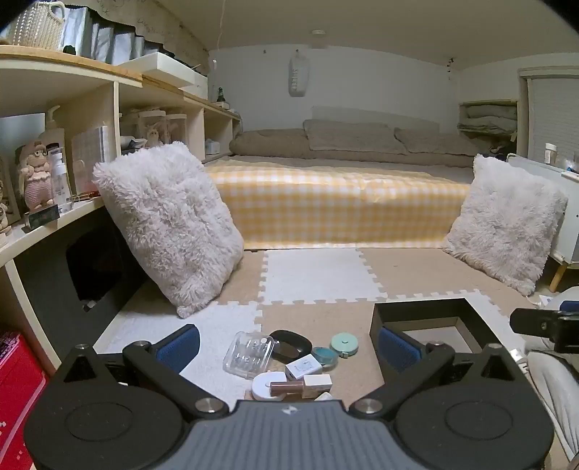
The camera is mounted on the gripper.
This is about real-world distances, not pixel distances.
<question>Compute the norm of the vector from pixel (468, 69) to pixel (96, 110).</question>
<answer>That's roughly 266.4 cm.</answer>
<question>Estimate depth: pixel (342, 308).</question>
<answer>The camera is 56.2 cm from pixel (342, 308).</answer>
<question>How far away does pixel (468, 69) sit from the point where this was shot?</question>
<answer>149.5 cm from the camera.</answer>
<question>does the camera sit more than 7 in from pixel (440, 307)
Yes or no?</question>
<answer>yes</answer>
